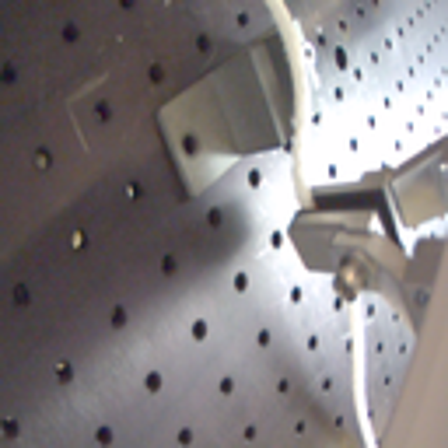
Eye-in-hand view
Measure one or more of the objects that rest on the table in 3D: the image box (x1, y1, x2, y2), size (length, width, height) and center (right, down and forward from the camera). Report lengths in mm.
- metal bracket: [158, 35, 290, 196], [47, 29, 29], [4, -31, 137] mm

